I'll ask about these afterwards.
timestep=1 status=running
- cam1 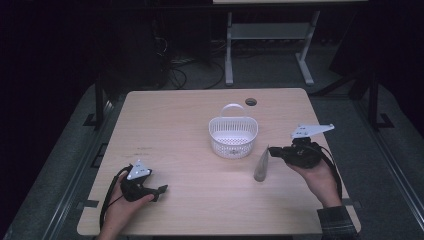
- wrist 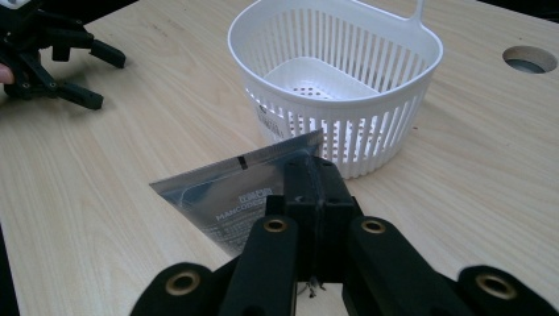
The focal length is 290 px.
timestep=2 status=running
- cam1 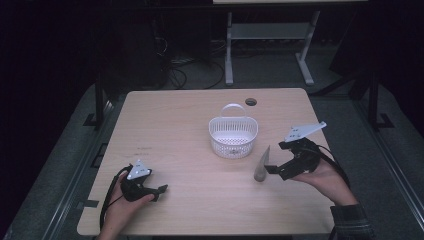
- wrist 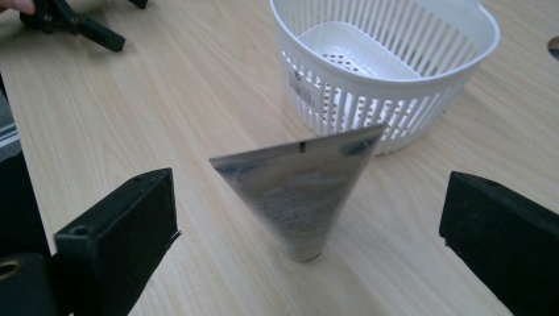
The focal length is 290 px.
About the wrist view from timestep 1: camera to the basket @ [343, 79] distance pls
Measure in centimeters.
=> 28.9 centimeters
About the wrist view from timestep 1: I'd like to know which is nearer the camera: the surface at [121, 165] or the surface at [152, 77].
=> The surface at [121, 165]
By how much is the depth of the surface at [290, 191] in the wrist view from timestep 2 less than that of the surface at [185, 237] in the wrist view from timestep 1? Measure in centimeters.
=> 12.4 centimeters
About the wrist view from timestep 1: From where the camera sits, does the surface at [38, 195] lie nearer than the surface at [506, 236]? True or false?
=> False
